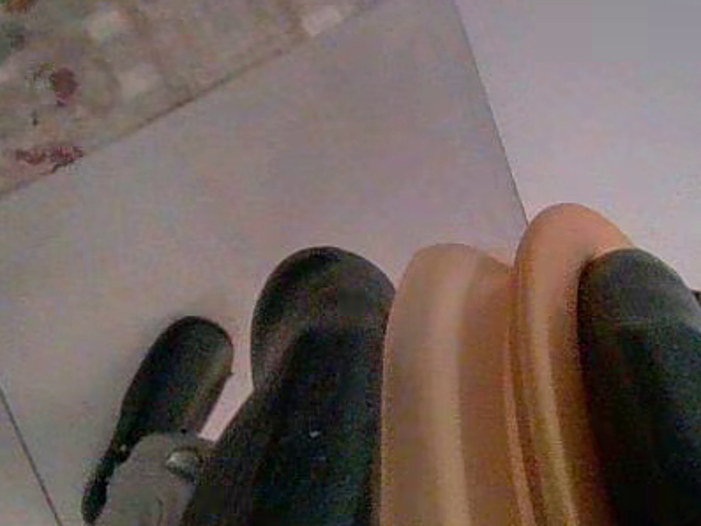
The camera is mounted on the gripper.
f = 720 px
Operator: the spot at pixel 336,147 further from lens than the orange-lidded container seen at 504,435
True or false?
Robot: True
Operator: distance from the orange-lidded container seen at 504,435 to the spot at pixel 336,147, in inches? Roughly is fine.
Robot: 23
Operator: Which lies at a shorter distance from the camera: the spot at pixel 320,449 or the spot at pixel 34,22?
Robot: spot at pixel 320,449
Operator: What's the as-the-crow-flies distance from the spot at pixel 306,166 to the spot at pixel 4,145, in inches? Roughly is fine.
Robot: 10
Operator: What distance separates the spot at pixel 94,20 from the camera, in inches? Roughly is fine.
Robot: 24
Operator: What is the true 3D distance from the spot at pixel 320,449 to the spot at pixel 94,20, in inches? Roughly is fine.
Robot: 25
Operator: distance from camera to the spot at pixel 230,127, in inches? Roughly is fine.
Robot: 25
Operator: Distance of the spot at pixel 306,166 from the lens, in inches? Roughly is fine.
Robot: 25
